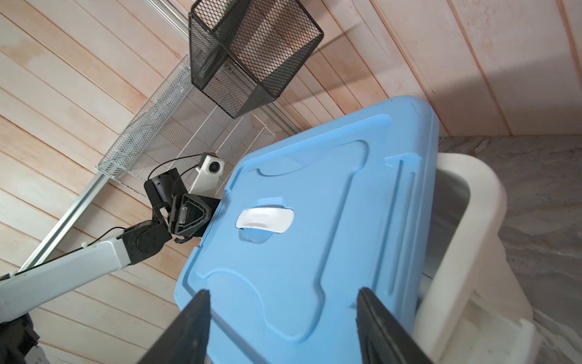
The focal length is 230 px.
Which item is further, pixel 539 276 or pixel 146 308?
pixel 146 308

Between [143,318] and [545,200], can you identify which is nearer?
[545,200]

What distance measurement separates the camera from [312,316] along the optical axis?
14.2cm

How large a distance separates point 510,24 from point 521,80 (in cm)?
6.4

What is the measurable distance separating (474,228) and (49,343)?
1002 millimetres

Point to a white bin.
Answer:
[476,253]

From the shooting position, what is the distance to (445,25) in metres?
0.254

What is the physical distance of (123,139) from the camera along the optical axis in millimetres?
527

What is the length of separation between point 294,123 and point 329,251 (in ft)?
2.156

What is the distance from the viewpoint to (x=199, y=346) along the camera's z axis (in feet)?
0.272

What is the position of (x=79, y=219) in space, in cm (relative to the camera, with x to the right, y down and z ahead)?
(-57.6, 9.5, 61.1)

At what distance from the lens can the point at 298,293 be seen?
0.159 metres

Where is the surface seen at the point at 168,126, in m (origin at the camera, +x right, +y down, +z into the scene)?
(-0.349, -0.149, 0.636)

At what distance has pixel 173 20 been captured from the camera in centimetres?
60.4

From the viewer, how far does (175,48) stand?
63.5 cm

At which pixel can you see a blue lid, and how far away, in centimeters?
[308, 217], 19.5 centimeters

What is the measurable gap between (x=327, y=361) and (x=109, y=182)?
727 millimetres

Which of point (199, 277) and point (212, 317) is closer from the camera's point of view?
point (212, 317)

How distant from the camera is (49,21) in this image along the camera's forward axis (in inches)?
20.55
